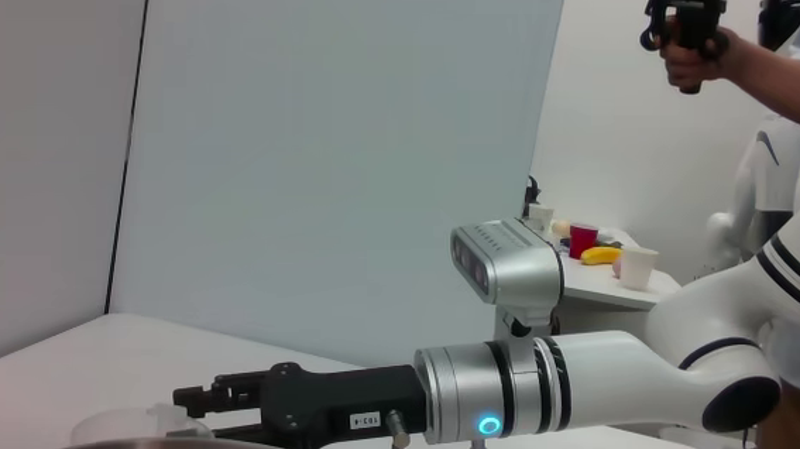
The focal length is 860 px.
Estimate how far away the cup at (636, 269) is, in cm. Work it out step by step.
True span ≈ 8.7 cm
Edge pixels: (633, 289), (641, 249)
Span in the image = sqrt((641 - 633)^2 + (289 - 249)^2) = 41 px
Distance from the camera = focal length * true span / span in the image = 860 * 8.7 / 41 = 182.5 cm
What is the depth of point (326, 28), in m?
0.84
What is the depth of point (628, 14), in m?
2.49
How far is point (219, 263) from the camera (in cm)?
88.4
